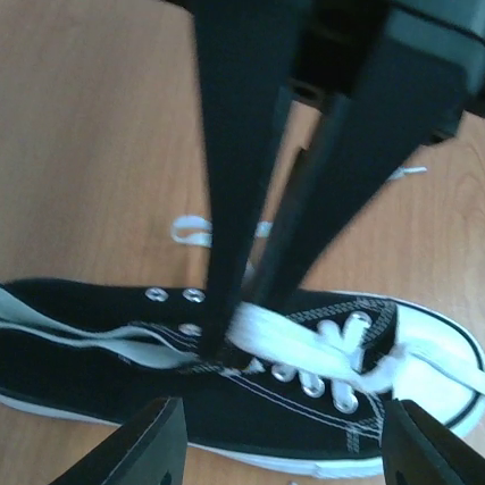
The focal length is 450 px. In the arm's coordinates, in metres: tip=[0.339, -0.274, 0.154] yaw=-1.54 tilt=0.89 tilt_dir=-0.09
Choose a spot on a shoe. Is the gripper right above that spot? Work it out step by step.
Shoe: pixel (57, 348)
Where the gripper would land: (249, 454)
Gap right in the picture ≈ -0.083 m
Gap up in the picture ≈ 0.040 m
Picture right, in the arm's axes = (cos(yaw), sin(yaw)) = (cos(-1.54), sin(-1.54)) = (0.031, -1.000)
Picture up, in the arm's axes = (-sin(yaw), cos(yaw)) = (1.000, 0.031)
Move = gap right · picture right + gap up · picture up = -0.083 · (0.031, -1.000) + 0.040 · (1.000, 0.031) = (0.037, 0.084) m
Target = tip + move = (0.339, -0.274) + (0.037, 0.084) = (0.376, -0.190) m
Length of the move = √(0.037² + 0.084²) = 0.092 m
Lined up (within 0.02 m)? 0.092 ≥ 0.02, so no
